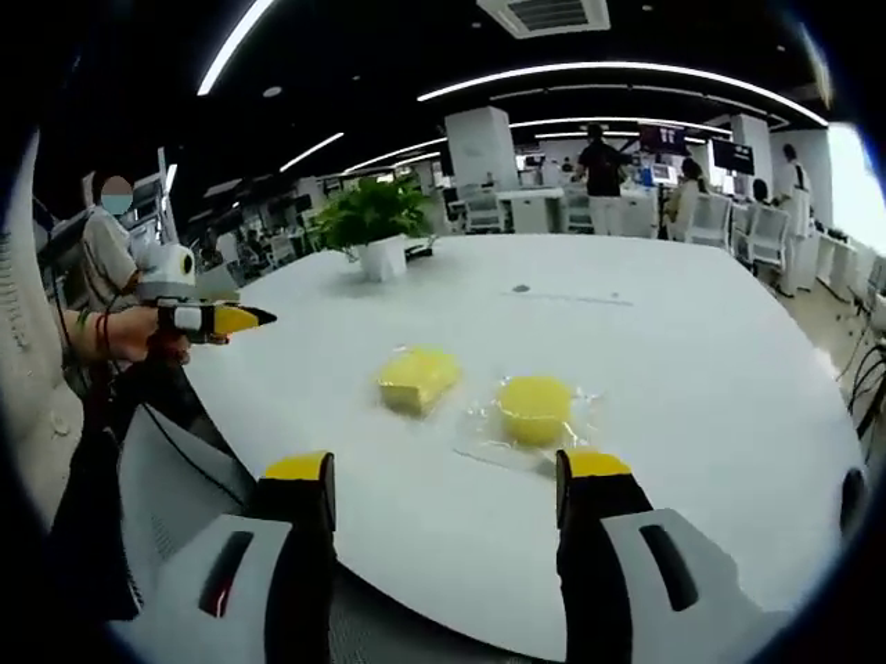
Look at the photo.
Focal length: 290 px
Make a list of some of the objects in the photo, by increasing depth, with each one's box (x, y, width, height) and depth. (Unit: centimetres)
yellow square sponge: [498, 376, 72, 71], 27.9 cm
yellow square sponge: [378, 347, 82, 68], 36.2 cm
green potted plant: [318, 177, 113, 104], 74.4 cm
white office chair: [590, 196, 33, 39], 238.6 cm
white office chair: [619, 196, 39, 43], 239.7 cm
white office chair: [563, 185, 31, 49], 281.4 cm
white office chair: [465, 194, 40, 40], 335.6 cm
white office chair: [270, 235, 26, 32], 526.4 cm

